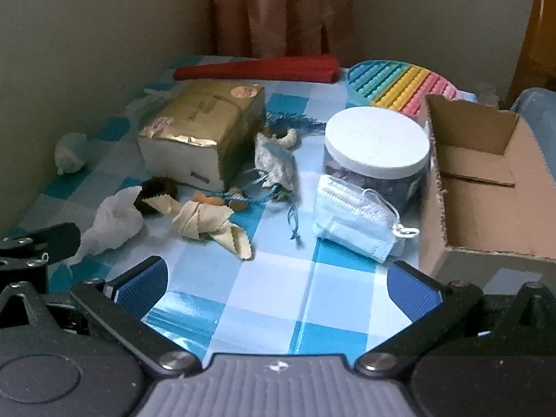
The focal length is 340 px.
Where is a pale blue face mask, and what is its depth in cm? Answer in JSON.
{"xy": [358, 221], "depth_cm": 26.8}
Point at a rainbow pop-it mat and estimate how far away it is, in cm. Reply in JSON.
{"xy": [399, 87], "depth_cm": 49.8}
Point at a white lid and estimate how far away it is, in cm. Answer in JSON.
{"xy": [374, 142], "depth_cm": 28.8}
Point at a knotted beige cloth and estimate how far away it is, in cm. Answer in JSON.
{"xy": [208, 224], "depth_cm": 28.9}
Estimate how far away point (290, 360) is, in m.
0.06
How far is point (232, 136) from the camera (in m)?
0.33
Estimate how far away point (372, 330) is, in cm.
22.9
